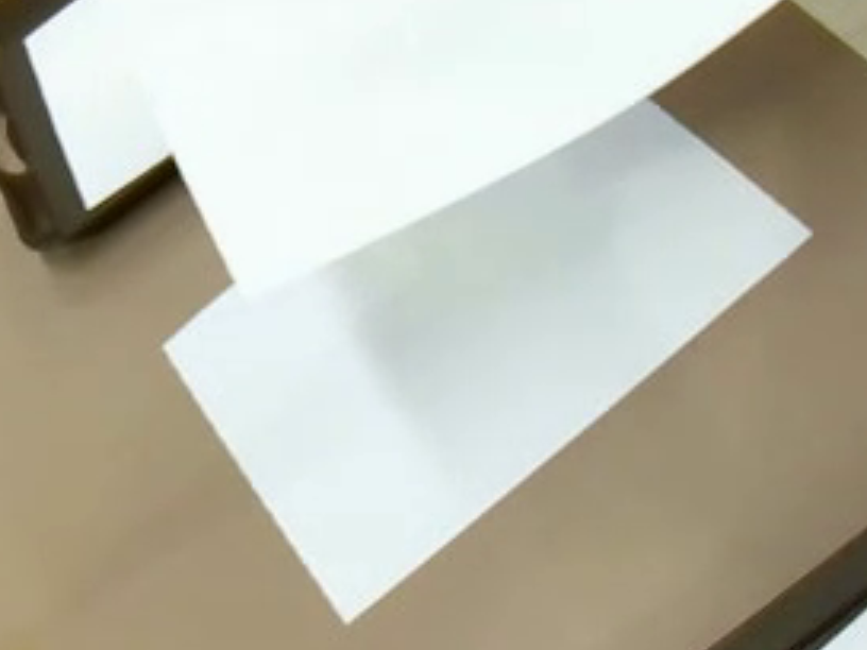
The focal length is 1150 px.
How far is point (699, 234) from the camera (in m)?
0.563
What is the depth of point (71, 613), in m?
0.590
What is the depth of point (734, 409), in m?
0.520
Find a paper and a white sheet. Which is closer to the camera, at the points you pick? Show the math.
Paper: at (396, 390), depth ≈ 58.1 cm
White sheet: at (415, 11), depth ≈ 46.6 cm
Compare the depths: 46.6 < 58.1
Answer: white sheet
